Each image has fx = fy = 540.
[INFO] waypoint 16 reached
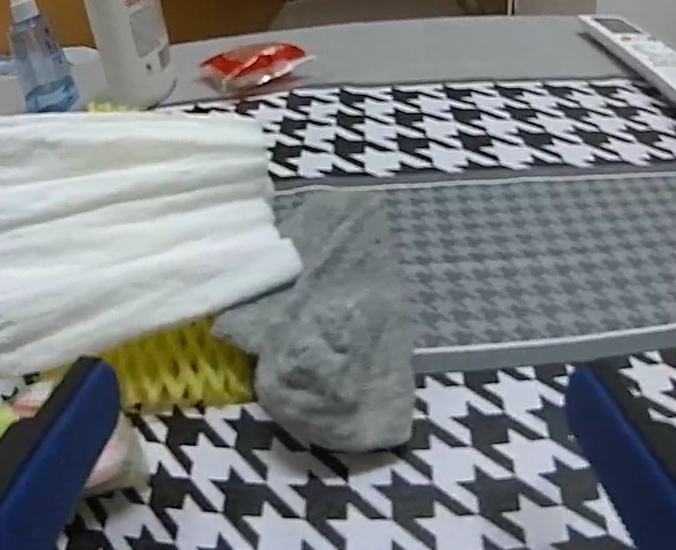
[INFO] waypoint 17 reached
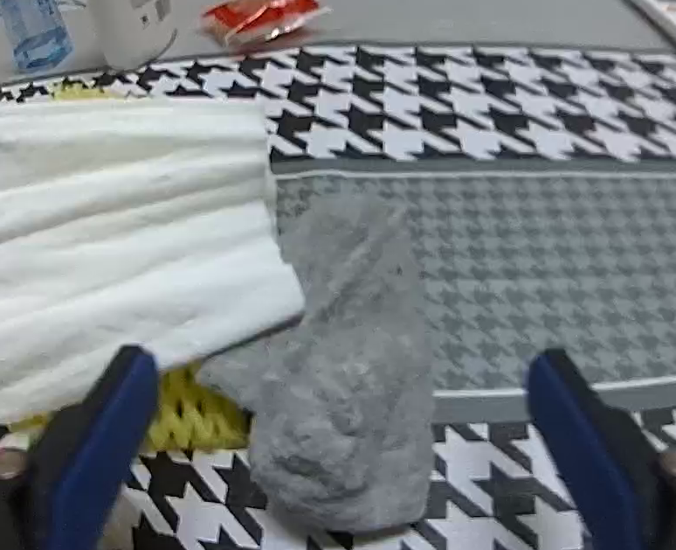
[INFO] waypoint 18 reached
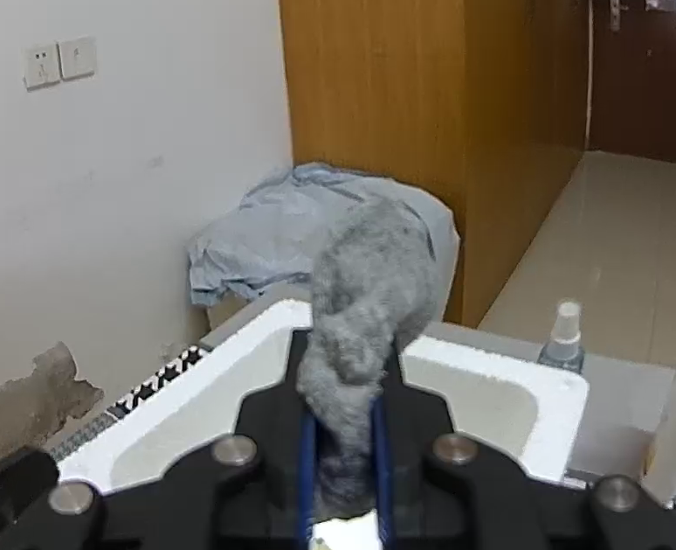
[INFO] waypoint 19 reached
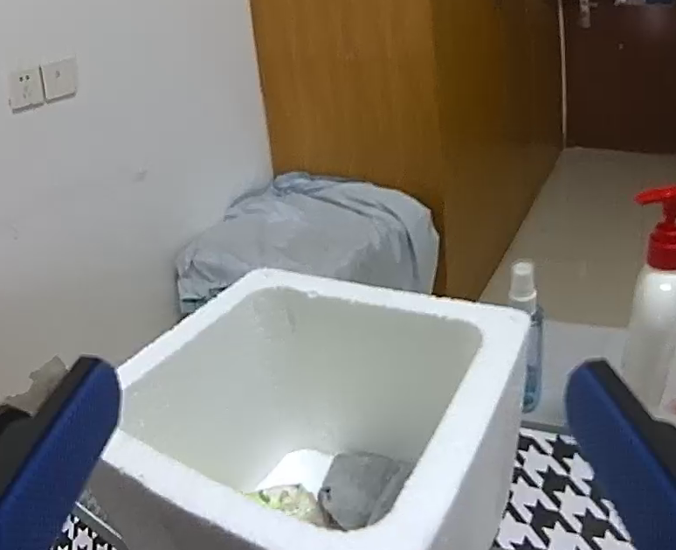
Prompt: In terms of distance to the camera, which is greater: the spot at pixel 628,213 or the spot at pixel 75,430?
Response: spot at pixel 628,213

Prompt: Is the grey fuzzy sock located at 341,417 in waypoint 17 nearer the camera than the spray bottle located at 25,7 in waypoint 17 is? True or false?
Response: true

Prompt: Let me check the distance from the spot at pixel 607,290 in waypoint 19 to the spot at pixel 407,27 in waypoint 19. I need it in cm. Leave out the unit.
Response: 127.1

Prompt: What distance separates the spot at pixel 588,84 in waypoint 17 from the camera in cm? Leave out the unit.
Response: 26.7

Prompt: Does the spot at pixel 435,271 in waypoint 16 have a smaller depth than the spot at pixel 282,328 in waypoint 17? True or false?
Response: false

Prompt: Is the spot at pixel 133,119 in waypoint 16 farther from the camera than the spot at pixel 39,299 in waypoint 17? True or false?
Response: true

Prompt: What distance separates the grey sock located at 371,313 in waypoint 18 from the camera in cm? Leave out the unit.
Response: 10.0

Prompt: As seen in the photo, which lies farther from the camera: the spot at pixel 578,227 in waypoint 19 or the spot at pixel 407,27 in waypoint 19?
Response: spot at pixel 578,227 in waypoint 19

